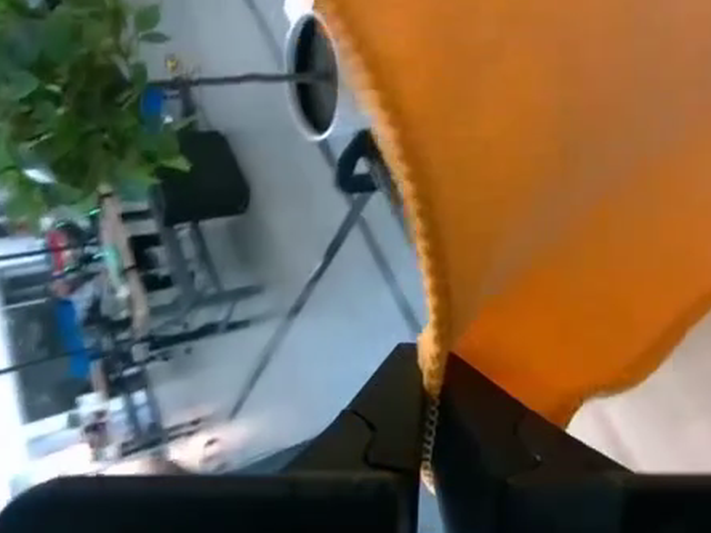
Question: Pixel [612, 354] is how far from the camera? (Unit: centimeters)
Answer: 15.7 cm

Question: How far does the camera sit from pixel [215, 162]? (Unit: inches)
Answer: 144.5 in

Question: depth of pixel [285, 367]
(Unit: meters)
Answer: 3.800 m

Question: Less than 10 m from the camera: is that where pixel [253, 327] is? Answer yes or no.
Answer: yes

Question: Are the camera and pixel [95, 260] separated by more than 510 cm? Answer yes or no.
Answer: no

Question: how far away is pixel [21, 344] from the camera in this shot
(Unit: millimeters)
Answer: 3979 mm

